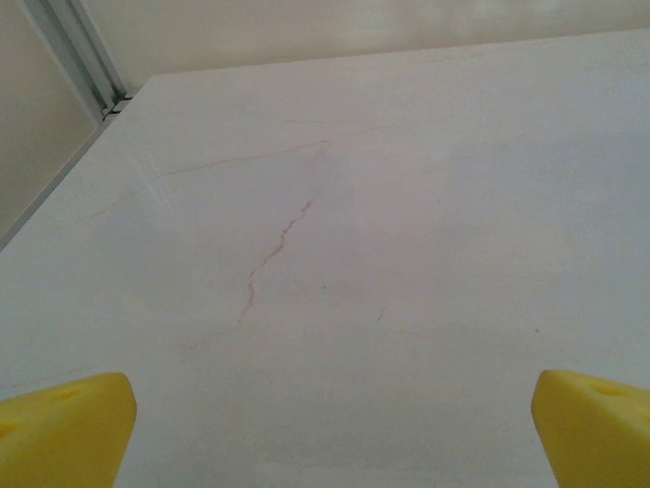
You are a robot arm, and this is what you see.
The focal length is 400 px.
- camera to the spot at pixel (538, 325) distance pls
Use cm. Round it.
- The depth is 18 centimetres.
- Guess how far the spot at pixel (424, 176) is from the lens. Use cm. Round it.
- Somewhere near 26 centimetres.
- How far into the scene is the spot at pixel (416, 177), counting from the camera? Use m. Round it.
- About 0.26 metres from the camera.
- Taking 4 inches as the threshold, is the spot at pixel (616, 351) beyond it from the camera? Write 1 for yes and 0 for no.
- 1
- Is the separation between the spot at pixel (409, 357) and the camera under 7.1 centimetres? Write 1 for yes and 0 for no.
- 0
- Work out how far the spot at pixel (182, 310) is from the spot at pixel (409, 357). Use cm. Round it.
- They're about 12 centimetres apart.
